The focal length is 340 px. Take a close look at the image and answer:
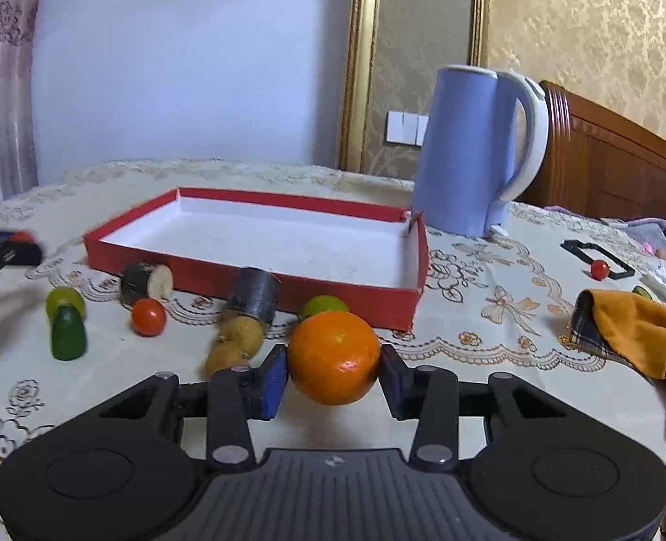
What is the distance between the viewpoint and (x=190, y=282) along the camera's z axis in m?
0.266

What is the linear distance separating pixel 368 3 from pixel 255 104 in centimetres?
46.2

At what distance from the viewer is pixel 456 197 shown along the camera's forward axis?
0.435m

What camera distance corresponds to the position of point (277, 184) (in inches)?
23.28

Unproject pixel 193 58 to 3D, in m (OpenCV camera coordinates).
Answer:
(-0.440, -0.670, 0.887)

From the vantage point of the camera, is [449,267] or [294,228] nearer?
[449,267]

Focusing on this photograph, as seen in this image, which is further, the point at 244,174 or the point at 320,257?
the point at 244,174

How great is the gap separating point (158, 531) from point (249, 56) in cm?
113.1

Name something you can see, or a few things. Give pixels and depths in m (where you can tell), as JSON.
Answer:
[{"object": "red box", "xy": [300, 292], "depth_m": 0.248}, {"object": "bed headboard", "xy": [615, 155], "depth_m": 0.896}, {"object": "orange cloth", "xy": [638, 331]}, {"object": "blue kettle", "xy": [464, 151], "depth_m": 0.410}]

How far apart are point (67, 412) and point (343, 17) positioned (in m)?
1.115

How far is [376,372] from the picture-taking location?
12.7 centimetres

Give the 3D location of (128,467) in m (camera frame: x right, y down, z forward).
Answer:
(-0.036, 0.035, 0.047)

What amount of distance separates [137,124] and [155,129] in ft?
0.253

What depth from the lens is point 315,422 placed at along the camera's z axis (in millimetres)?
175

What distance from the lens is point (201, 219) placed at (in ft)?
1.375

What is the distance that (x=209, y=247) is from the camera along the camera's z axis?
35.0cm

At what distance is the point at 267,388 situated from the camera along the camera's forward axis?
9.7 centimetres

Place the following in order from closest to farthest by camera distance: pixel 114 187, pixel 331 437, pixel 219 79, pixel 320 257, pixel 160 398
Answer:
pixel 160 398 → pixel 331 437 → pixel 320 257 → pixel 114 187 → pixel 219 79
